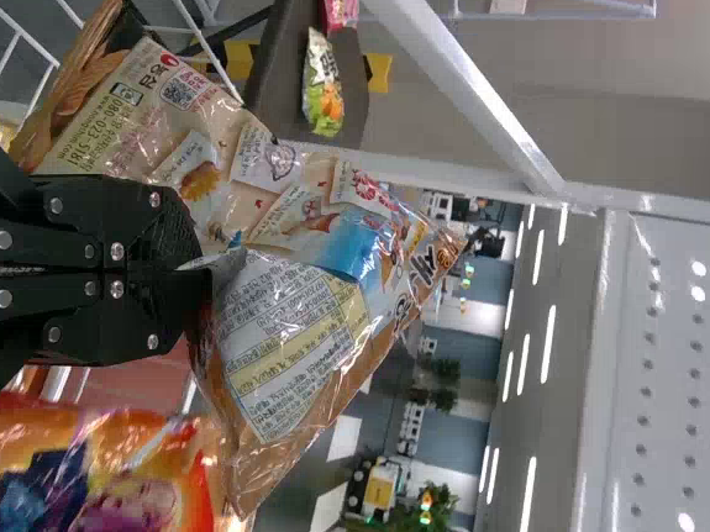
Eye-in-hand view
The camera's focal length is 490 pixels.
The distance from the camera to the spot at pixel 131,472 comes out to 26 cm.
The spot at pixel 187,419 and the spot at pixel 277,131 sit about 86 cm from each other.
In the comparison between the spot at pixel 119,275 and the spot at pixel 187,419, the closer to the camera is the spot at pixel 119,275.
The camera is separated from the spot at pixel 678,448 by 26 cm.
From the viewpoint of this photo, the spot at pixel 562,196 is 31 cm away.
The distance between the lens and the spot at pixel 156,341 is 15 cm.
The scene depth at the spot at pixel 277,131 is 105 cm.
Measured in 3D, the distance from the spot at pixel 156,341 to the spot at pixel 119,275 is 3 cm.
